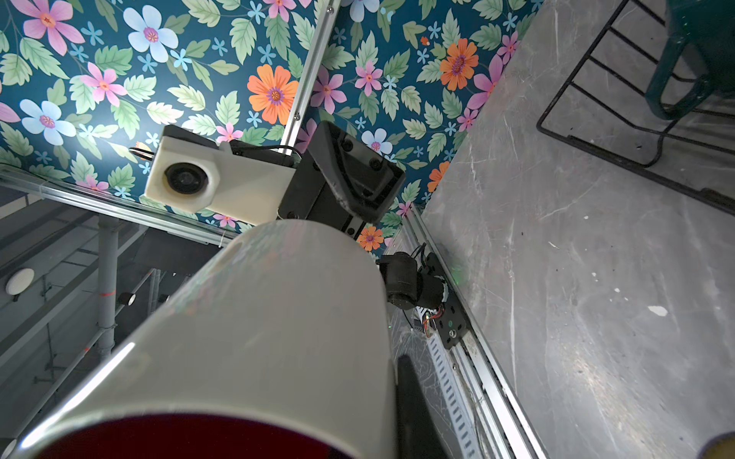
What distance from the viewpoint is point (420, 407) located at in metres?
0.069

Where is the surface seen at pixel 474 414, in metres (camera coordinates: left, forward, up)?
(-0.134, 0.388, -0.274)

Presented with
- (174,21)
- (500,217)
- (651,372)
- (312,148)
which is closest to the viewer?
(312,148)

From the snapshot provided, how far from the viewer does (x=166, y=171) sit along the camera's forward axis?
0.491 ft

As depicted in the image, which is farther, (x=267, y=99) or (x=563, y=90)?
(x=267, y=99)

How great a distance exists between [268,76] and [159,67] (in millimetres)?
217

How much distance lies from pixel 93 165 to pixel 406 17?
79.9 centimetres

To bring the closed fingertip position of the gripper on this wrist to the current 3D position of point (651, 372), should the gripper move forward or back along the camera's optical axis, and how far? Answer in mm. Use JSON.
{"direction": "forward", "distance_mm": 148}

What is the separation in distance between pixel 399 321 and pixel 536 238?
38.2cm

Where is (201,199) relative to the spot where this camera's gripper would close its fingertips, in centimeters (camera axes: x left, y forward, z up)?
(11.5, 6.8, 6.4)

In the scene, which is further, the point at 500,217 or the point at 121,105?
the point at 121,105

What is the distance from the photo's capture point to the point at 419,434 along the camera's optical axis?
6.0cm

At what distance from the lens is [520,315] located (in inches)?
14.77

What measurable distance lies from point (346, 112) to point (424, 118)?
20.4cm

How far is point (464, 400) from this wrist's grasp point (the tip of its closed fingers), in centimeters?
40.4

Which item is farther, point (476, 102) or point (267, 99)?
point (476, 102)

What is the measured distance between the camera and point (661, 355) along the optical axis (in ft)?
0.787

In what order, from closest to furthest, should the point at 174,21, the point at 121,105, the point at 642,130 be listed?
the point at 642,130 < the point at 174,21 < the point at 121,105

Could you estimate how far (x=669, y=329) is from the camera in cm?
24.0

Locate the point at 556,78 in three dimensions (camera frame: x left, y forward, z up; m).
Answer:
(-0.295, 0.444, 0.231)

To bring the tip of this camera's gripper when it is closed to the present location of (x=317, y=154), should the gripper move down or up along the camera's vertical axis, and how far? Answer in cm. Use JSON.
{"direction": "up", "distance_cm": 8.7}

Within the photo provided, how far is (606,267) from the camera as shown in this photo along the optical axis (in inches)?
11.77

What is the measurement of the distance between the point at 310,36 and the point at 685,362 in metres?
0.732

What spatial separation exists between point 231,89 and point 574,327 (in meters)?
0.754

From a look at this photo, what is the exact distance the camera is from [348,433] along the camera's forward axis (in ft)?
0.171

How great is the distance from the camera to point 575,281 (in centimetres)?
32.4

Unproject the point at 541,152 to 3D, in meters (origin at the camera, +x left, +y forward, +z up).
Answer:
(-0.258, 0.427, 0.107)
